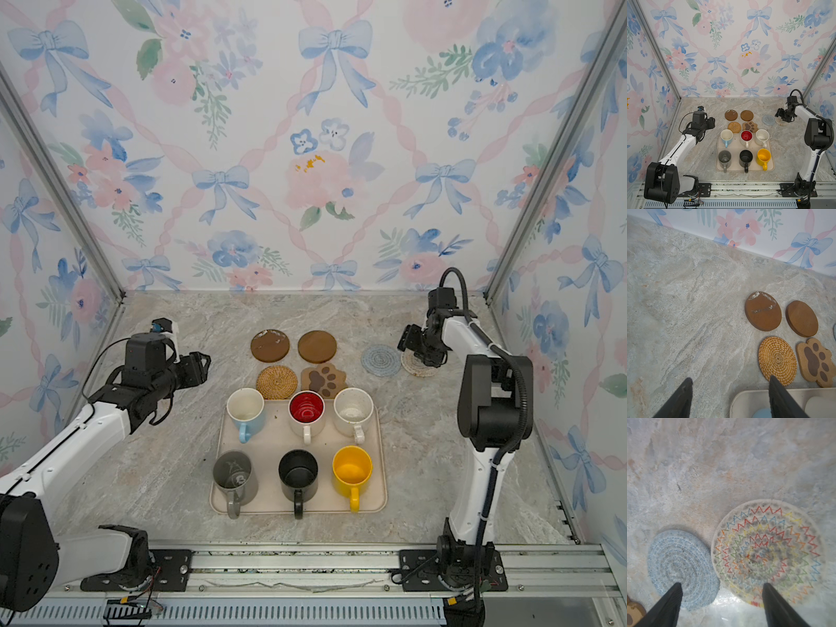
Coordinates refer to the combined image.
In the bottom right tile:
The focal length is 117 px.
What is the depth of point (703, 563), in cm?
13.9
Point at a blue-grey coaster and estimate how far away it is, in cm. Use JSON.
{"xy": [683, 571], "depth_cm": 14.9}
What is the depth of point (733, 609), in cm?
14.2
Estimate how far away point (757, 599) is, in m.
0.124
